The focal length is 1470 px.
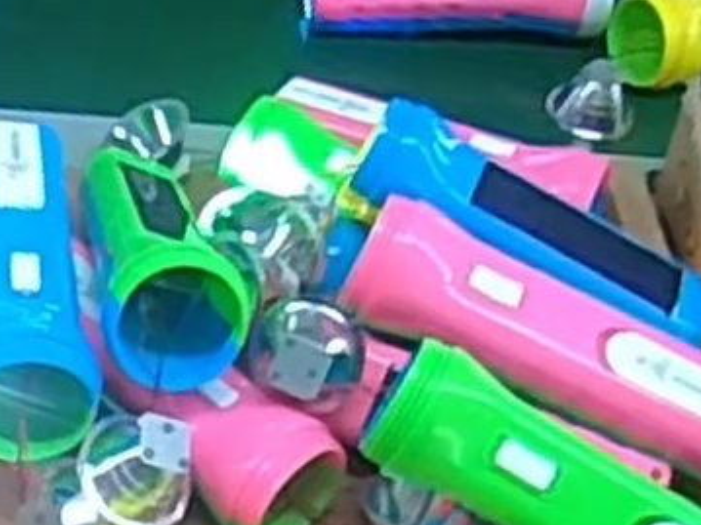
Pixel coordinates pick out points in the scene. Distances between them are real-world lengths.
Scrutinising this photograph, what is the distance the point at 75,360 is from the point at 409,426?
4.65 inches

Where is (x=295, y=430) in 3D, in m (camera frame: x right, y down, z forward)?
(-0.020, 0.061, 0.533)

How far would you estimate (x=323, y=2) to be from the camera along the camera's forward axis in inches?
30.92

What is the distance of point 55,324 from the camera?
0.515 m

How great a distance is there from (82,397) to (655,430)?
21.2 centimetres

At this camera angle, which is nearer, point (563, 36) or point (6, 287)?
point (6, 287)

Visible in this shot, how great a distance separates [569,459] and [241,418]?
11.6cm

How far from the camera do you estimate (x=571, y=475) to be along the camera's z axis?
0.517 metres

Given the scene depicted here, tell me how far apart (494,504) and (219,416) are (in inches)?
4.02

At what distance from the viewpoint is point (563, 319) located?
1.838ft

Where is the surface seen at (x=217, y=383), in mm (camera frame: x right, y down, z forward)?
(-49, 45, 541)

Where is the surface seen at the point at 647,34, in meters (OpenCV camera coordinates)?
(0.156, -0.121, 0.808)

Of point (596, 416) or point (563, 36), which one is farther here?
point (563, 36)

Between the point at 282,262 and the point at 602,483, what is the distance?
147mm

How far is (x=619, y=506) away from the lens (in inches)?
20.41

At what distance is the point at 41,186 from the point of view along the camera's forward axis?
1.863 feet

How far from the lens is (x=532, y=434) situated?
0.516m

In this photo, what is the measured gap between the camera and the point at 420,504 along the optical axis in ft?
1.816

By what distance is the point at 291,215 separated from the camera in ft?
1.895

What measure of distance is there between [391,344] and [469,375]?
46 millimetres
